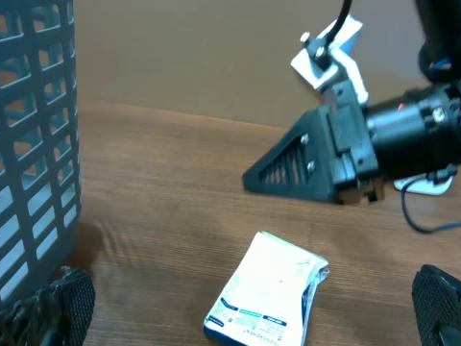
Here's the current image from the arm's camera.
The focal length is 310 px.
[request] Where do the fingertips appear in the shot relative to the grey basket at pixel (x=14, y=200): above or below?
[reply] Below
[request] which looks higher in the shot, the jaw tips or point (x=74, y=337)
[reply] The jaw tips
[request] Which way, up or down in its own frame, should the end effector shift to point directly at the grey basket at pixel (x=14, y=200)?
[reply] Down
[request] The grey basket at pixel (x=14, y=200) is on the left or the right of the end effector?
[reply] Left
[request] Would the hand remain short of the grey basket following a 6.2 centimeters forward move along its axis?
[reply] Yes
